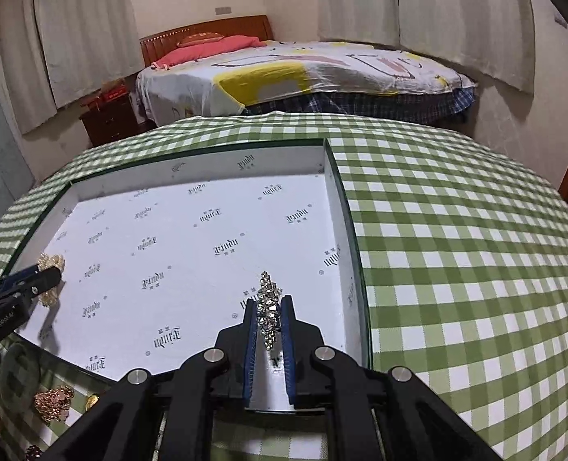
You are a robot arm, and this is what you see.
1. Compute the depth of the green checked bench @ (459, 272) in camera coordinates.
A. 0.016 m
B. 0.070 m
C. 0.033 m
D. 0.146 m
D. 0.146 m
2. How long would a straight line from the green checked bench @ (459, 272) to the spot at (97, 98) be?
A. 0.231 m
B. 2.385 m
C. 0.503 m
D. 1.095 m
B. 2.385 m
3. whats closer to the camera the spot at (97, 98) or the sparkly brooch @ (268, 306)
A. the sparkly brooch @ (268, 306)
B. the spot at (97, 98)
A. the sparkly brooch @ (268, 306)
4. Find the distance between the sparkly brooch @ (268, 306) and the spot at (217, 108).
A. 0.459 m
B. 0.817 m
A. 0.459 m
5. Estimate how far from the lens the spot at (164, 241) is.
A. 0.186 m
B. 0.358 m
A. 0.186 m
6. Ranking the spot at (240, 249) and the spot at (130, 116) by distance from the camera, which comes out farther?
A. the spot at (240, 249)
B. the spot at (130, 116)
B. the spot at (130, 116)
